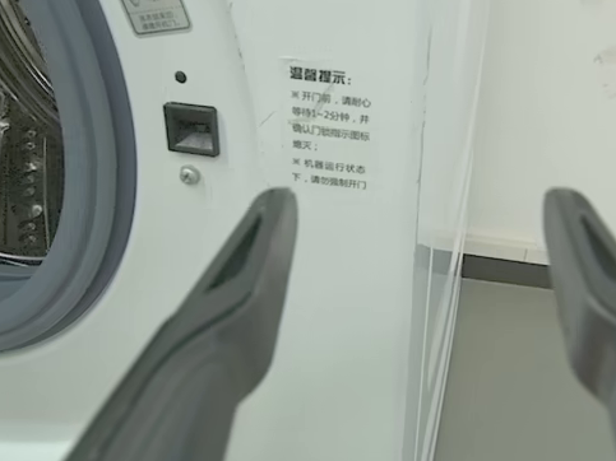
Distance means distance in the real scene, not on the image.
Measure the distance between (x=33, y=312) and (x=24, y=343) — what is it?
0.115ft

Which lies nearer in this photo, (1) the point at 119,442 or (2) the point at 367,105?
(1) the point at 119,442

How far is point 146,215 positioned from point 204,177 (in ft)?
0.137

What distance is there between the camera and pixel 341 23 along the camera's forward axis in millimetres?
211

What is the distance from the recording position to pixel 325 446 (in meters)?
0.332

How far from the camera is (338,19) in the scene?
0.692ft

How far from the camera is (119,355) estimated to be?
14.74 inches

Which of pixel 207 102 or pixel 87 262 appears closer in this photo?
pixel 207 102

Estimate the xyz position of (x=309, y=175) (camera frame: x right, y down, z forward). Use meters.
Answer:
(0.001, -0.022, 0.248)

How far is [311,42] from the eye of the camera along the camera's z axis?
219 mm

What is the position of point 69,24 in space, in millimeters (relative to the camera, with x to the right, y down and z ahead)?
(-97, -85, 268)

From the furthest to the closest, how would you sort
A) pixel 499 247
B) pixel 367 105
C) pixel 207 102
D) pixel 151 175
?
pixel 499 247, pixel 151 175, pixel 207 102, pixel 367 105

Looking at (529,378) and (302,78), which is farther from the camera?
(529,378)

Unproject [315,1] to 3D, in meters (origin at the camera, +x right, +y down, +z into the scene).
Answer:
(0.002, -0.078, 0.210)

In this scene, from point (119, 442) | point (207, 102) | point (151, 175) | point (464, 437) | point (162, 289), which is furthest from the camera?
point (464, 437)

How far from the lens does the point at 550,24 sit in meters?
0.753

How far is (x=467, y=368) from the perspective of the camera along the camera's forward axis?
2.691 feet

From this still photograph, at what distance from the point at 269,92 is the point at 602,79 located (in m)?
0.679

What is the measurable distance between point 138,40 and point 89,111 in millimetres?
43

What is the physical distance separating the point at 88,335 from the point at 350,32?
0.244 meters

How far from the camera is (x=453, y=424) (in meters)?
0.746

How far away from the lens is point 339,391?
1.008 ft

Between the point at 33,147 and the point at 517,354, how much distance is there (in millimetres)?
643
